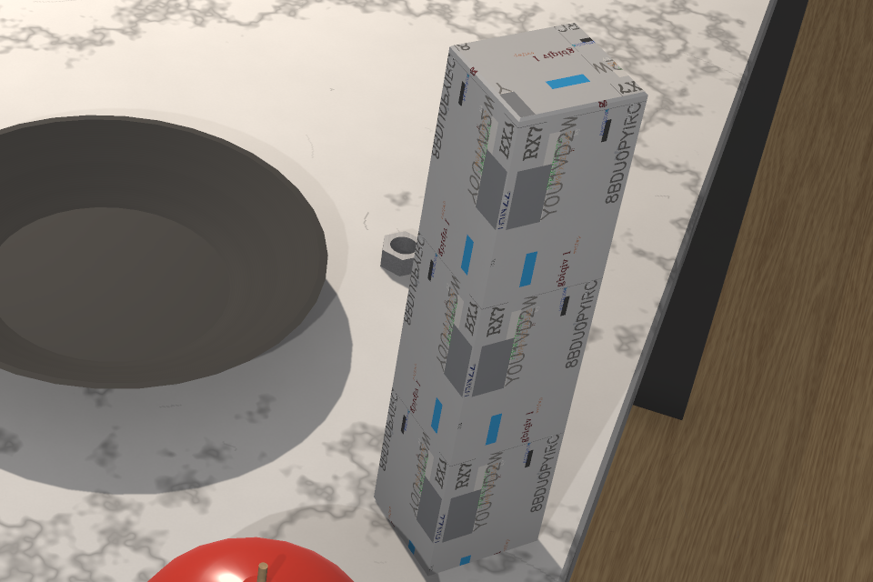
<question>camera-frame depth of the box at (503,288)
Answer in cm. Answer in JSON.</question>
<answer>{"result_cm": 57.2}</answer>
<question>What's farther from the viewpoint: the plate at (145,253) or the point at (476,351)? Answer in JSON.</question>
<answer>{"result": "plate at (145,253)"}</answer>
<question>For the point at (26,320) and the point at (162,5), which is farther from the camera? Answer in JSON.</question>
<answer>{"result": "point at (162,5)"}</answer>
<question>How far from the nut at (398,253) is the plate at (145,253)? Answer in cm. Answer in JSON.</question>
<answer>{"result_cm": 9.7}</answer>
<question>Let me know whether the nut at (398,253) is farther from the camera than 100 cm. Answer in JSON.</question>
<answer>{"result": false}</answer>
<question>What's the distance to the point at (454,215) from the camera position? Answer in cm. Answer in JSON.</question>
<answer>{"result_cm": 57.6}</answer>
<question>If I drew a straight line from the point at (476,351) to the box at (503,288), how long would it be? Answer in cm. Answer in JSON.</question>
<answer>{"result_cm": 2.4}</answer>
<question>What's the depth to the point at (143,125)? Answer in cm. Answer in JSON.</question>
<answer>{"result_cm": 78.0}</answer>
